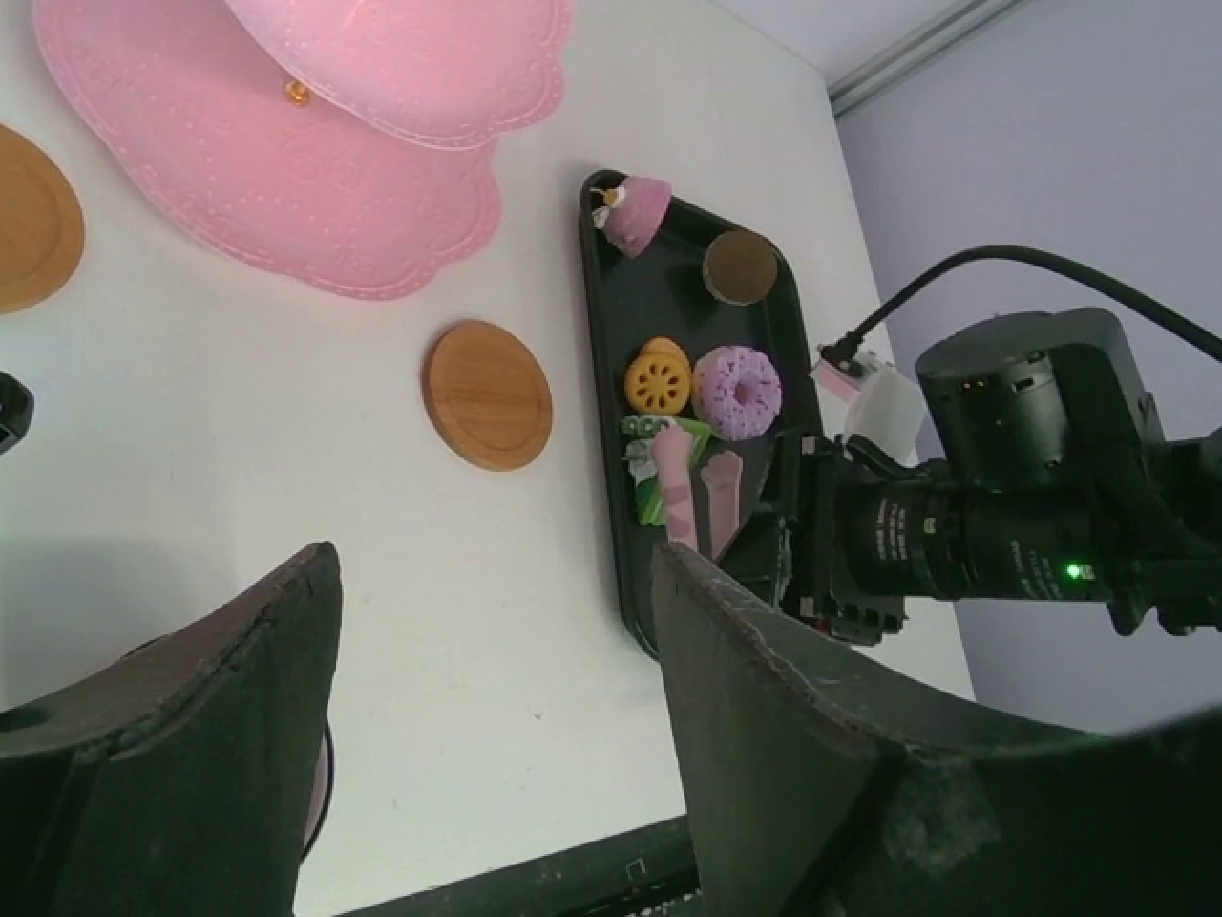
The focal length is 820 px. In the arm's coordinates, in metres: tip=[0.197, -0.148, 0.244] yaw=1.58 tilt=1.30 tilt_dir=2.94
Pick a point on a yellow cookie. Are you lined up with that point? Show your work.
Yellow cookie: pixel (659, 373)
Going straight down, the gripper lands at: (138, 669)
Offset right in the image ≈ 0.300 m
Offset up in the image ≈ 0.210 m
Image right, in the arm's axes = (cos(yaw), sin(yaw)) = (cos(1.58), sin(1.58)) = (-0.009, 1.000)
Image up, in the arm's axes = (-sin(yaw), cos(yaw)) = (-1.000, -0.009)
Move = offset right * image right + offset up * image up = 0.300 * (-0.009, 1.000) + 0.210 * (-1.000, -0.009) = (-0.213, 0.298) m
New position = tip + move = (0.197, -0.148) + (-0.213, 0.298) = (-0.016, 0.150) m
Distance to move = sqrt((-0.213)^2 + 0.298^2) = 0.366 m
Lined up (within 0.02 m)? 0.366 >= 0.02, so no
